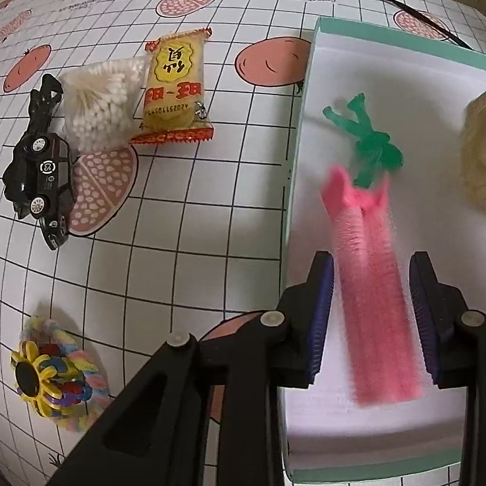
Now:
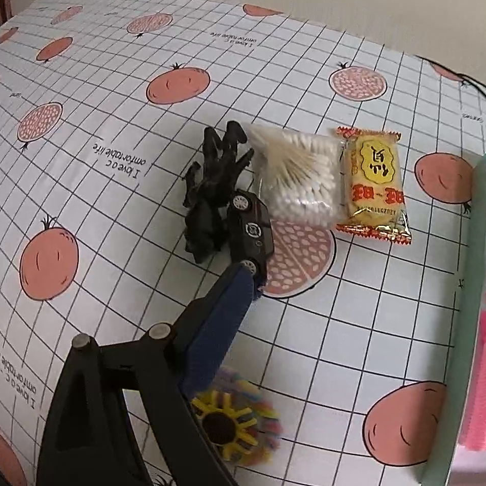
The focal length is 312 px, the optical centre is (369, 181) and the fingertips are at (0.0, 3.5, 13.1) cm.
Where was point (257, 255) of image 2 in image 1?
[49, 191]
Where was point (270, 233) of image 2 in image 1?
[68, 167]
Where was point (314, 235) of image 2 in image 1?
[118, 158]
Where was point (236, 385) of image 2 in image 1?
[51, 336]
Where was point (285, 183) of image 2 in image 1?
[81, 113]
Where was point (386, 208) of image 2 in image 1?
[177, 104]
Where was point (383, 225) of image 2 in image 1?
[180, 125]
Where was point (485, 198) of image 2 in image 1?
[311, 67]
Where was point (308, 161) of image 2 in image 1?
[103, 84]
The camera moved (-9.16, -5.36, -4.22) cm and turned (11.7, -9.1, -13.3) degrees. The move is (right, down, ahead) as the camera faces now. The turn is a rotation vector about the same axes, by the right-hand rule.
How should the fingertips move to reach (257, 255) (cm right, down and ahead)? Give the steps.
Same point in image 1: (49, 191)
Lens distortion: too large to triangulate
Estimated depth ≈ 17.0 cm
Right of the camera ≈ -6.5 cm
Down from the camera ≈ 4.3 cm
From the fingertips = (right, down, depth) - fingertips = (-6.5, 4.3, 17.0) - (0.0, 3.5, 13.1) = (-6.5, 0.8, 3.9) cm
Between the fingers? no
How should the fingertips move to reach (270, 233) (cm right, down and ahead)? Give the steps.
Same point in image 1: (68, 167)
Lens distortion: too large to triangulate
Estimated depth ≈ 19.0 cm
Right of the camera ≈ -6.3 cm
Down from the camera ≈ 3.3 cm
From the fingertips = (right, down, depth) - fingertips = (-6.3, 3.3, 19.0) - (0.0, 3.5, 13.1) = (-6.3, -0.2, 5.9) cm
Between the fingers? no
